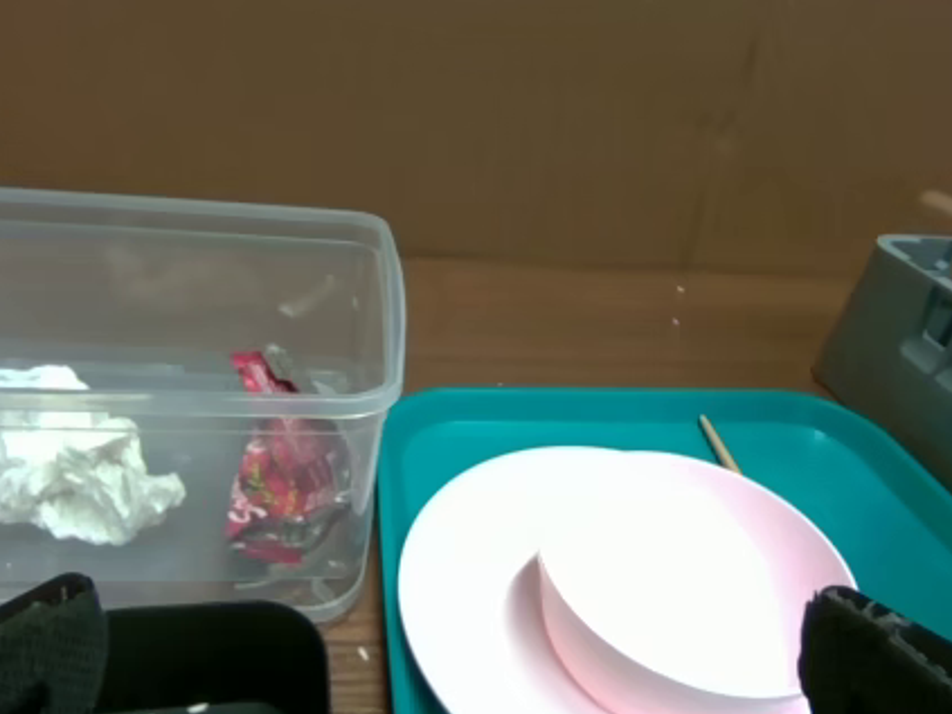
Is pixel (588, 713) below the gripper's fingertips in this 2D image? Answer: yes
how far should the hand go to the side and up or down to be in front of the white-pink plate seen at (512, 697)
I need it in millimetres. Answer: 20 millimeters right / 150 millimeters down
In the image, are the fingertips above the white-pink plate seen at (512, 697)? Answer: yes
